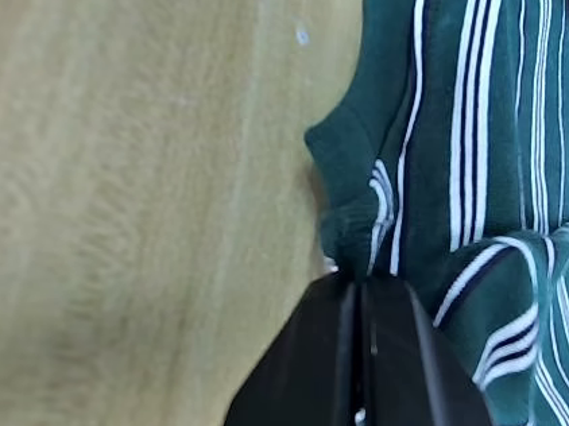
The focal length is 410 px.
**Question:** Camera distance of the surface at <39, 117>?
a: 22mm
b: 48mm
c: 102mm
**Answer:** c

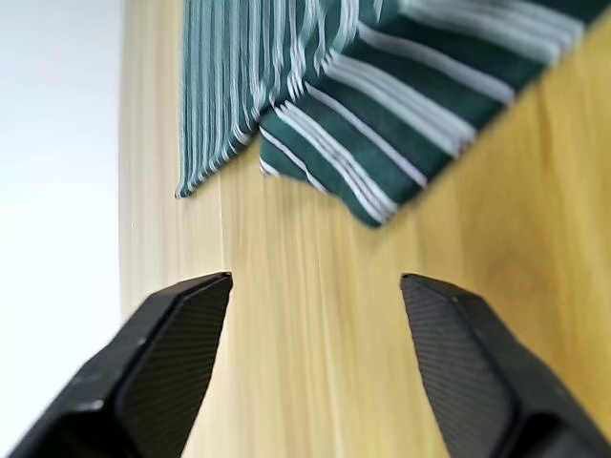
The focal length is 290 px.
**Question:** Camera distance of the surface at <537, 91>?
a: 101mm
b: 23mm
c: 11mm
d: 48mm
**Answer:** a

